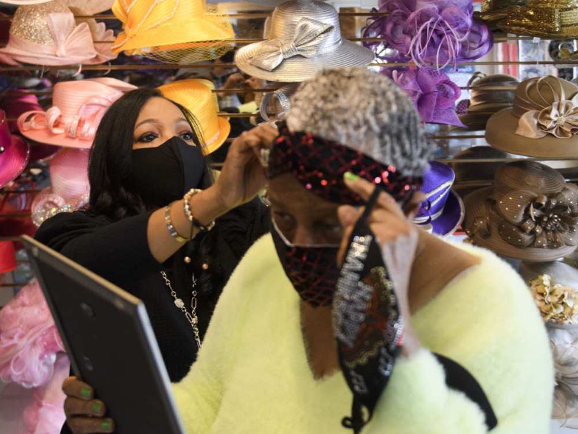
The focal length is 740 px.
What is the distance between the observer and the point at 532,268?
253cm

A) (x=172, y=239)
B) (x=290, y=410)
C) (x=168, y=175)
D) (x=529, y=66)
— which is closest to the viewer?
(x=290, y=410)

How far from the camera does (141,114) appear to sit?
1.80 metres

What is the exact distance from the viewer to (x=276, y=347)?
1155 mm

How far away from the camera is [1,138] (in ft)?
8.19

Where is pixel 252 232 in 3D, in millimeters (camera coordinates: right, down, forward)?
(-88, 36, 1771)

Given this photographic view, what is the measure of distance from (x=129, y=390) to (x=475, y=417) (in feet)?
1.65

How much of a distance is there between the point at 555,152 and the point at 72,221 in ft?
4.94

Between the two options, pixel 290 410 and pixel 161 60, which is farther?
pixel 161 60

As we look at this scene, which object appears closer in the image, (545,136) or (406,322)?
(406,322)

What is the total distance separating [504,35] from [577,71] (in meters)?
0.49

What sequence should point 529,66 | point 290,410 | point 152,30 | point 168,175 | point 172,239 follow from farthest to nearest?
point 529,66
point 152,30
point 168,175
point 172,239
point 290,410

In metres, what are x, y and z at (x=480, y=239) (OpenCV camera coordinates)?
(0.64, 0.08, 2.51)

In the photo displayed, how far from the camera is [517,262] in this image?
2.84 m

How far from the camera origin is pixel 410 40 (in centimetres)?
232

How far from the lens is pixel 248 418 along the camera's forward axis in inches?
45.5

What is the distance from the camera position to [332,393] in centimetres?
107

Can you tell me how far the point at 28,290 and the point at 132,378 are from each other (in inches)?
66.7

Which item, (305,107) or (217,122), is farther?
(217,122)

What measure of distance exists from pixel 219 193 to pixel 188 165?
1.63 feet

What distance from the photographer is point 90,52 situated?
2453mm

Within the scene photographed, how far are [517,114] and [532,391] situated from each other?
1629mm

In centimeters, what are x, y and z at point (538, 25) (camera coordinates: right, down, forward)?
(80, -61, 238)
